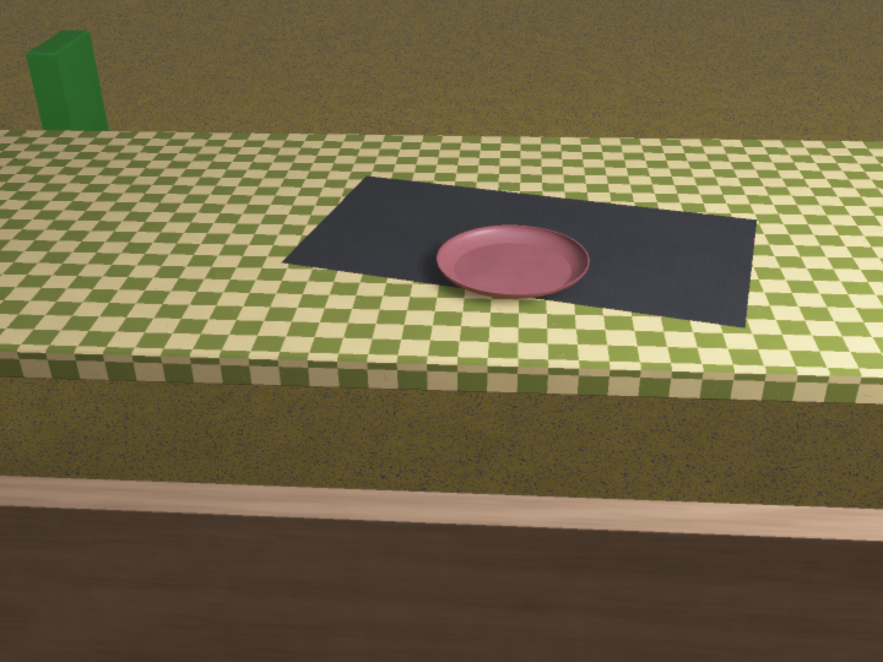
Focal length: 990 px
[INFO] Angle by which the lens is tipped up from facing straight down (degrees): 59
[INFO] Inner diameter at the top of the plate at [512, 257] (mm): 143
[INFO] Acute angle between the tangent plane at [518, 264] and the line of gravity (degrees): 90
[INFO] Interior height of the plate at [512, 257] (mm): 12
